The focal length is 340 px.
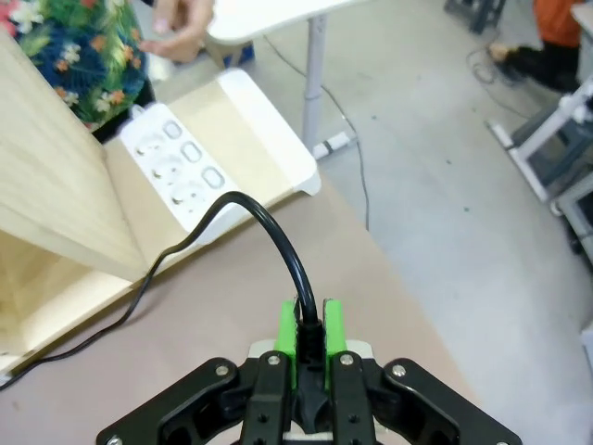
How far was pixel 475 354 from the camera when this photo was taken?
1.188 meters

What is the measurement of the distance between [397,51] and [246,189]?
1.756 metres

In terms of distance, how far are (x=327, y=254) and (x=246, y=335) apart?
136 mm

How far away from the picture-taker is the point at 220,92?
1.364 feet

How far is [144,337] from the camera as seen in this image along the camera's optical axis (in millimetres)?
371

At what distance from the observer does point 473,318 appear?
1238 mm

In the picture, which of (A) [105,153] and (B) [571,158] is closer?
(A) [105,153]

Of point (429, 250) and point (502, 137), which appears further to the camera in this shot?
point (502, 137)

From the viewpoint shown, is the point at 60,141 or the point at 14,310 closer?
the point at 60,141

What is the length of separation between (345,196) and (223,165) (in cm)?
105.7

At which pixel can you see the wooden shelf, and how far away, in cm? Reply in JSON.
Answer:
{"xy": [56, 185], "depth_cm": 20.9}

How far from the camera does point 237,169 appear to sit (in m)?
0.382

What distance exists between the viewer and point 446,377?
0.360 metres

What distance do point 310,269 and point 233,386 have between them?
30.7 cm

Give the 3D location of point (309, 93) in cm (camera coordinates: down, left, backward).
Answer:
(-42.7, -3.9, -99.0)

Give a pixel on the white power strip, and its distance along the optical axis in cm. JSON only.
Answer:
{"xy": [176, 162], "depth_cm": 34.2}

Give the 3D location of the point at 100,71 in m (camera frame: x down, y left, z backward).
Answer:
(-0.238, 0.296, -0.405)

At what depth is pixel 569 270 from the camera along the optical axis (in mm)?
1294

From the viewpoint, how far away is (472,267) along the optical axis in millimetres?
1307

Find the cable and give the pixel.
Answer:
(288,255)
